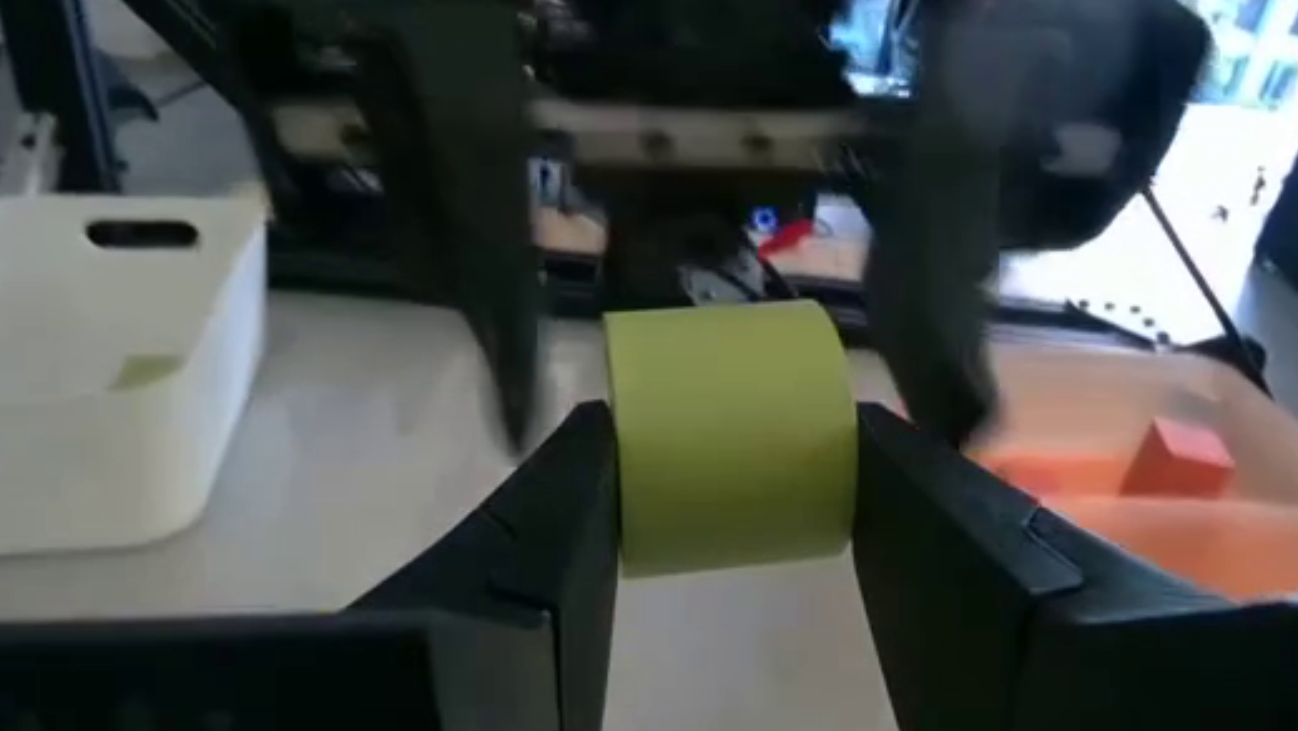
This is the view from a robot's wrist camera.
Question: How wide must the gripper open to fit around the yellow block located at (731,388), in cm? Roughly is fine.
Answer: 3

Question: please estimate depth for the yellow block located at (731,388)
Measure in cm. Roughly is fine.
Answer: 10

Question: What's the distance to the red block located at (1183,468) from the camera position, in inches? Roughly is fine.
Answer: 15

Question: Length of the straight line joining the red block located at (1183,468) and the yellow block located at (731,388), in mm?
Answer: 365

